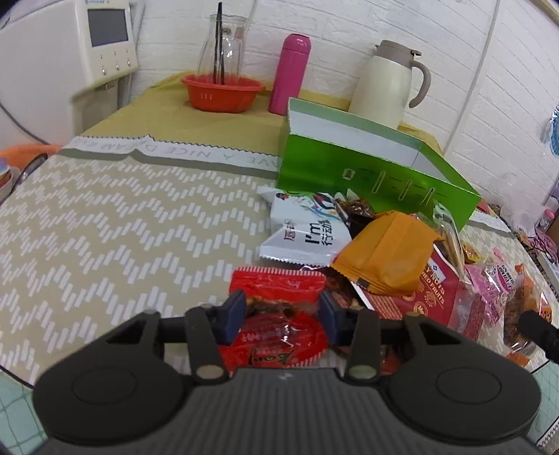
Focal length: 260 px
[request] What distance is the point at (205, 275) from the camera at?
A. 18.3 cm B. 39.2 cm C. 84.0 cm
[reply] A. 18.3 cm
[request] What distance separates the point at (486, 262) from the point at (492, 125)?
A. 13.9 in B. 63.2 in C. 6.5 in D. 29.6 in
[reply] D. 29.6 in
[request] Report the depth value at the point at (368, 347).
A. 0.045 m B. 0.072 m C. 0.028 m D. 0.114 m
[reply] B. 0.072 m
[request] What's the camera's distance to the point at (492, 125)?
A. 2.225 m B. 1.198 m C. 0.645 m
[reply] C. 0.645 m
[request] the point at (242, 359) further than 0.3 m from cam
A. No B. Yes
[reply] A. No
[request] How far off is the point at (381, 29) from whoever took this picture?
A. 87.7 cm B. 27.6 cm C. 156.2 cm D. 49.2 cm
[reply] D. 49.2 cm
